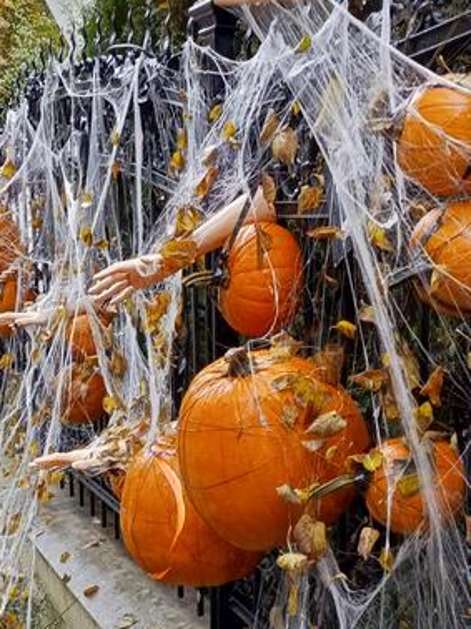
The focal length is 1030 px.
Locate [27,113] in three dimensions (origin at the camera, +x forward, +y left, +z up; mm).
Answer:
(4937, 995, 954)

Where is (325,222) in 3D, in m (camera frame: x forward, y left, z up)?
(2.63, -0.23, 0.23)

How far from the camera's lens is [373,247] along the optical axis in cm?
220

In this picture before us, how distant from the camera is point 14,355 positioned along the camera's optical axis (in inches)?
216

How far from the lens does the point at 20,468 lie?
4.35m

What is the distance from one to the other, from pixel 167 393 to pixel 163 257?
2.97 ft

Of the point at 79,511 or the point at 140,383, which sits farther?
the point at 79,511

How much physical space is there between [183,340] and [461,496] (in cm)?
163

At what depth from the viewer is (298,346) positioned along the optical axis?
250 centimetres

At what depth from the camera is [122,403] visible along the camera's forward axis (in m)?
3.76

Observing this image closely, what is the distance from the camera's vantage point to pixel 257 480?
2244mm

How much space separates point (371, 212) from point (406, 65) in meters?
0.31

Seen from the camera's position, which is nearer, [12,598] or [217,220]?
[217,220]

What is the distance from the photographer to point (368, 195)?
2132 mm

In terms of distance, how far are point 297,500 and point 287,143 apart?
0.79 m

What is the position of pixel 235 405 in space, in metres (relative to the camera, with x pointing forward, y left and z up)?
(2.27, 0.00, -0.20)

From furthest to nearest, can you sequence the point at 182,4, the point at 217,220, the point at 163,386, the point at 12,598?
the point at 182,4, the point at 12,598, the point at 163,386, the point at 217,220

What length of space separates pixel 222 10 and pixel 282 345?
114 centimetres

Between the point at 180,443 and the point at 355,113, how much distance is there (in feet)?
2.76

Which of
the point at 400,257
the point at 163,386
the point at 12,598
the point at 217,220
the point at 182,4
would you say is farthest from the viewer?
the point at 182,4

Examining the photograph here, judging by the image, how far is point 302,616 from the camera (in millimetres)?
2448

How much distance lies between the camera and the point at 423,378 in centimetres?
239

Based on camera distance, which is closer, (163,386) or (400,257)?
(400,257)
